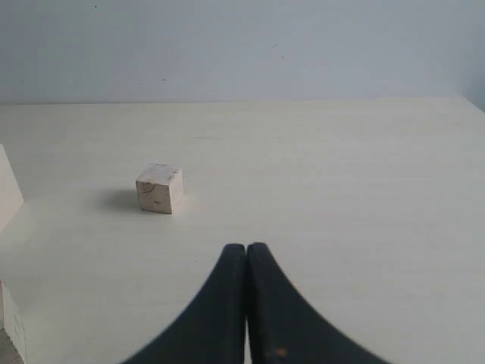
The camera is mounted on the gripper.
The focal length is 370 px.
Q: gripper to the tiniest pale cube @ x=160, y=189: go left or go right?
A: Left.
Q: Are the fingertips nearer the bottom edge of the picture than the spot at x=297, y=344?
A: No.
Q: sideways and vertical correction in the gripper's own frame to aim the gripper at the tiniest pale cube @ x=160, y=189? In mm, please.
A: Left by 85 mm; down by 85 mm.
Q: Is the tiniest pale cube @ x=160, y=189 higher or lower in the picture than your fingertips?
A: Higher.
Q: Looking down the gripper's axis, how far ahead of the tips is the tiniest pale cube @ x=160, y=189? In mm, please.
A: 268 mm.
